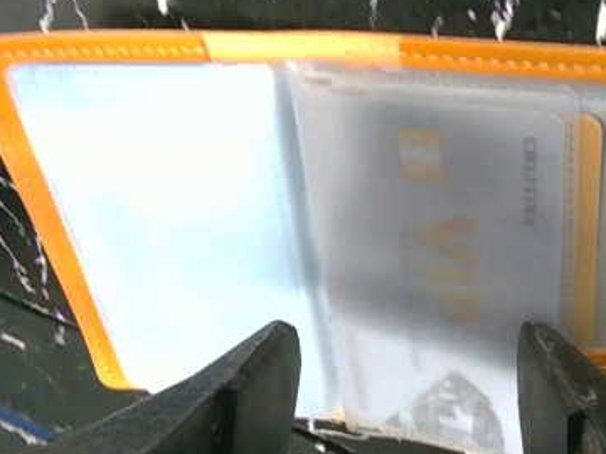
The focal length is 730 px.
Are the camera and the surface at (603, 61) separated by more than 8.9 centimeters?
yes

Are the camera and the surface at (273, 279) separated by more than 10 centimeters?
yes

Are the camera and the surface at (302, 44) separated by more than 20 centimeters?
no

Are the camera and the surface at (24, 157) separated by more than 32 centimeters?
no

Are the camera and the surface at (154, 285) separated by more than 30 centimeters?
no

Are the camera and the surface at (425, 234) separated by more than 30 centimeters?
no

